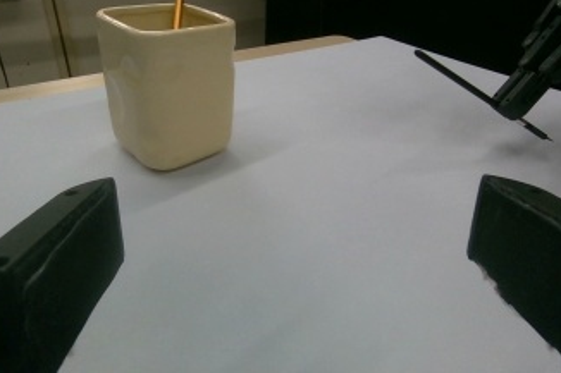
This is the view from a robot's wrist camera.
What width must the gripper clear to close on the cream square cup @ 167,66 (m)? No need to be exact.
0.10 meters
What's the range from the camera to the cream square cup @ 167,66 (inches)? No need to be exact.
10 inches
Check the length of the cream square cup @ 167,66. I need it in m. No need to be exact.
0.14 meters
